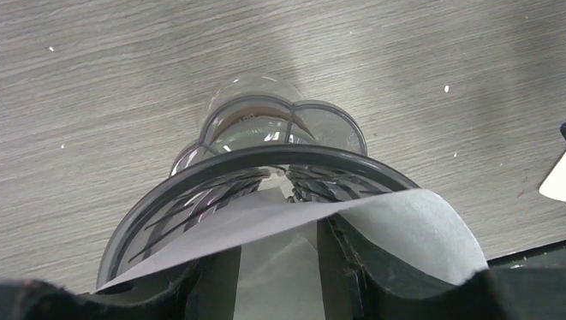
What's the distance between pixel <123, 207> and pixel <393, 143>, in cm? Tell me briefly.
About 23.8 cm apart.
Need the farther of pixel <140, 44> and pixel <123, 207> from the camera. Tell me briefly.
The more distant is pixel <123, 207>.
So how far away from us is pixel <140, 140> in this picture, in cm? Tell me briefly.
I'd say 29.7 cm.
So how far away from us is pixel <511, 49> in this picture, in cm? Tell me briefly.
I'd estimate 30.5 cm.
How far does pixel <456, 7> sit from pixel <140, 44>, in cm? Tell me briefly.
It's about 24.3 cm.
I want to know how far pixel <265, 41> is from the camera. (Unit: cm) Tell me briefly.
Around 28.2 cm.
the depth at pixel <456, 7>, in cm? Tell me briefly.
Depth: 28.8 cm.
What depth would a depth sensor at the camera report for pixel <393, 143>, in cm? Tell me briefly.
It's 32.2 cm away.
